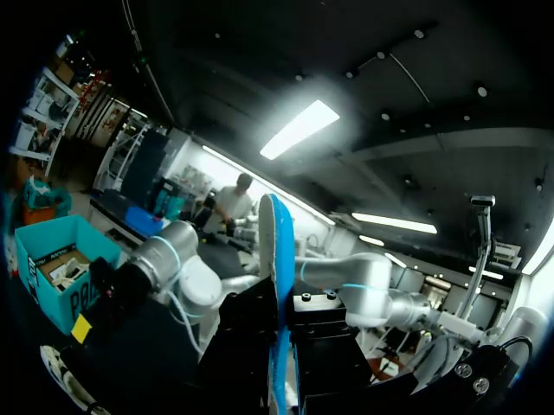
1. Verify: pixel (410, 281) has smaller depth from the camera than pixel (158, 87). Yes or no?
No
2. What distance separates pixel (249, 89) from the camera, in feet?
Around 8.7 ft
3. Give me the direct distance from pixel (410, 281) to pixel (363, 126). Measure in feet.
Around 16.1 ft
